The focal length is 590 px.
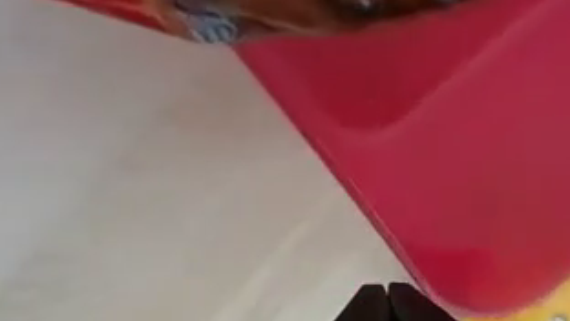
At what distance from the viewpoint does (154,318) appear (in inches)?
6.21

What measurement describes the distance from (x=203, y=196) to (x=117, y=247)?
0.024 metres

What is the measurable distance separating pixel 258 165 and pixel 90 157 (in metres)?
0.039

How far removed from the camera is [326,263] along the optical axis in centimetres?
16.7

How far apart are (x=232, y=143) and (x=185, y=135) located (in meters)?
0.011

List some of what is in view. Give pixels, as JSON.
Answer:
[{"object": "red tray", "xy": [561, 106]}]

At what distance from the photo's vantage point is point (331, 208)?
16.1 centimetres

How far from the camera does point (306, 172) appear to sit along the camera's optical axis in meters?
0.154

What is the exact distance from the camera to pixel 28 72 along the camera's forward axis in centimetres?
12.7

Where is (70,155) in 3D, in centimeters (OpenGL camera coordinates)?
(-4.8, 0.1, -13.6)

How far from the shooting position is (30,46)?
0.126m

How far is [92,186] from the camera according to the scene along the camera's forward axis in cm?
14.0

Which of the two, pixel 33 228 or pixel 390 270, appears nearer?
pixel 33 228

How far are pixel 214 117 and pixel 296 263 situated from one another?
0.161ft

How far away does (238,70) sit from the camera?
5.49 inches

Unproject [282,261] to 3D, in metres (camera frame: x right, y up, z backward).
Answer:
(0.000, -0.028, -0.162)
